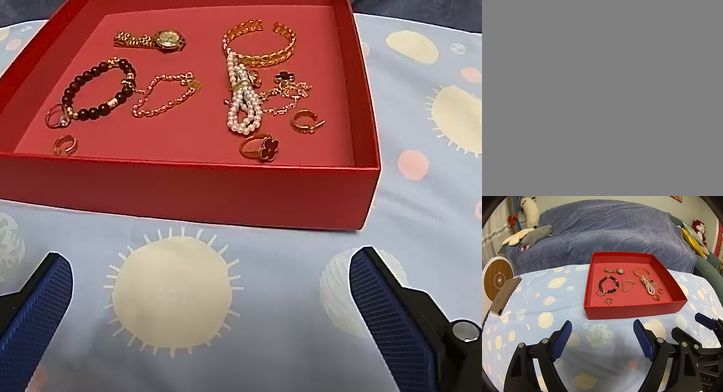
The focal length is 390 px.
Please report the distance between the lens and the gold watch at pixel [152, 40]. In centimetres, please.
31

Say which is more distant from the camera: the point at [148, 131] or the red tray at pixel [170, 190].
point at [148, 131]

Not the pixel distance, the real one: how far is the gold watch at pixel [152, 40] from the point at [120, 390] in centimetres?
27

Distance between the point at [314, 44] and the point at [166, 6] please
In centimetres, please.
16

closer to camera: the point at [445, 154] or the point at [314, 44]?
point at [445, 154]

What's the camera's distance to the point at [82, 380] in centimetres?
16

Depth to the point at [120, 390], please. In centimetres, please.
16

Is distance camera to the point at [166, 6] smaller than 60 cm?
Yes

